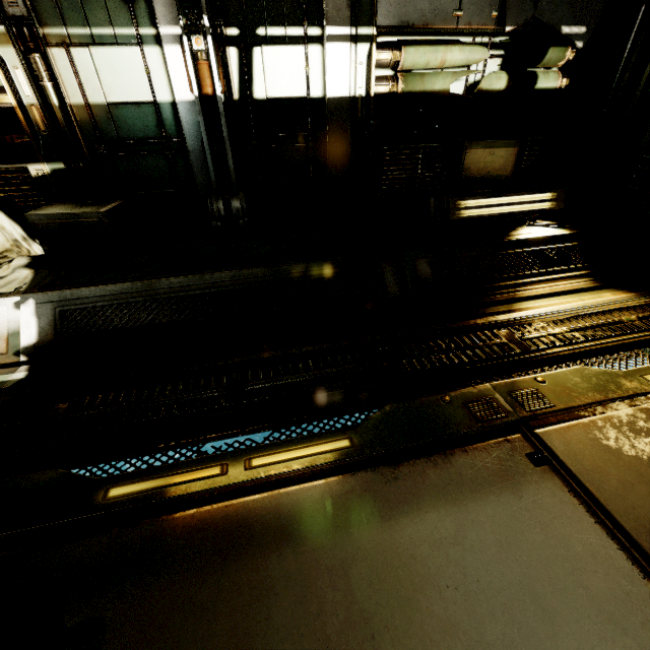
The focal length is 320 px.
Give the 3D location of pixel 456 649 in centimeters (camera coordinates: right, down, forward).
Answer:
(51, 125, 126)

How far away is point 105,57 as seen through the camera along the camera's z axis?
3482 millimetres

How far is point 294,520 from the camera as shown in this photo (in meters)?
1.67

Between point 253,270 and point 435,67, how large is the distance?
12.1ft

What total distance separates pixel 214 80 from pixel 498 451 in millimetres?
4470

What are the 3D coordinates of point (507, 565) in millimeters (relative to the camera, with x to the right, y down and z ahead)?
(830, 1093, 1479)

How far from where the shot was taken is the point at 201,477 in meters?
1.83

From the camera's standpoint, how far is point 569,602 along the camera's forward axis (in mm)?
1363

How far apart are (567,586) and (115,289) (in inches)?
145

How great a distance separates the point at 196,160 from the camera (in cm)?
415

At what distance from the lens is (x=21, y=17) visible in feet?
10.5

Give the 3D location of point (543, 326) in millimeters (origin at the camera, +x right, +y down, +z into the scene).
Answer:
(2008, 14, 2982)

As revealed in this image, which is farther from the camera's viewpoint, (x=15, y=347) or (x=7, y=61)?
(x=7, y=61)

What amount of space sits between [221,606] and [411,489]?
3.42 ft

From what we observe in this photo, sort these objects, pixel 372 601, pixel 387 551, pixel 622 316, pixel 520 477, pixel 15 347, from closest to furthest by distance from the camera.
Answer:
1. pixel 372 601
2. pixel 387 551
3. pixel 520 477
4. pixel 15 347
5. pixel 622 316

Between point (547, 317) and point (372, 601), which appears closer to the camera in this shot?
point (372, 601)

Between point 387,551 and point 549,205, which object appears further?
point 549,205

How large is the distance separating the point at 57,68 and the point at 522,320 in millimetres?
5419

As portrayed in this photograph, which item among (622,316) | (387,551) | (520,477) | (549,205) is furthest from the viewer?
(549,205)

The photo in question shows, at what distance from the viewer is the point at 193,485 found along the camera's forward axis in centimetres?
179

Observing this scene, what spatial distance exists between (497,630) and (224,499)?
1.35 meters

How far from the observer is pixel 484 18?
4008 mm

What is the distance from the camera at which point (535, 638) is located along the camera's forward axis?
1.28m
